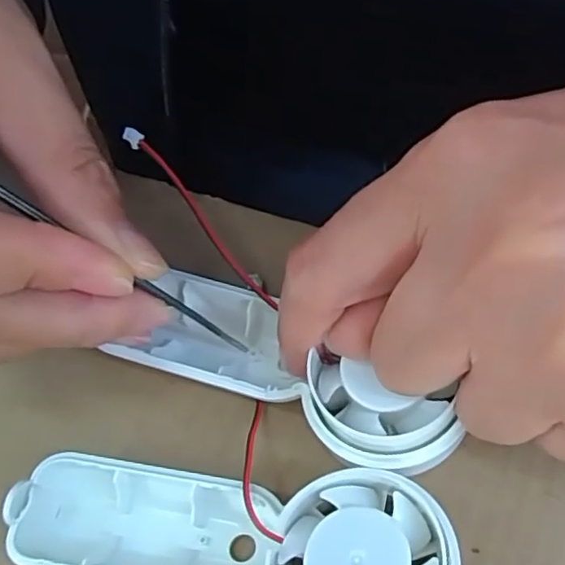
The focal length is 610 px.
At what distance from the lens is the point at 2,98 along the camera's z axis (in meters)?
0.159

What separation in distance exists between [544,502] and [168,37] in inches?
6.62

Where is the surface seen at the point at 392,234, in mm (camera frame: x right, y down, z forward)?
(23, -9, 127)

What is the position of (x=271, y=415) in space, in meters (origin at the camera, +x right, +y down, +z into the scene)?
(-0.002, 0.040, 0.180)

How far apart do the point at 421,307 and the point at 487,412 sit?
0.097 ft

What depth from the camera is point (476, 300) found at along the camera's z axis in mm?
110

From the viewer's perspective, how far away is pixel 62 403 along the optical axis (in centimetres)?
19.4

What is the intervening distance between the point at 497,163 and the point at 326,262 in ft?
0.140

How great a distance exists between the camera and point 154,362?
181 mm

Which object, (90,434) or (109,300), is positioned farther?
(90,434)

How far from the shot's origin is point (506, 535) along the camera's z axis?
0.488ft

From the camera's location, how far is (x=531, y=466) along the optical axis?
0.515 ft

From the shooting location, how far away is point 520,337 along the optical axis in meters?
0.105

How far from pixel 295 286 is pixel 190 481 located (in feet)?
0.198

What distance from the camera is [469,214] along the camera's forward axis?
0.111m

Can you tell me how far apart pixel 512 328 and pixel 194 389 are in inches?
4.35

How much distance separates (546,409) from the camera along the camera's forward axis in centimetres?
11.0

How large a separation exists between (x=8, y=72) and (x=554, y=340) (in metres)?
0.134

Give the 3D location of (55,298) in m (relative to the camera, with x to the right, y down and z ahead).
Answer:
(-0.049, 0.005, 0.150)
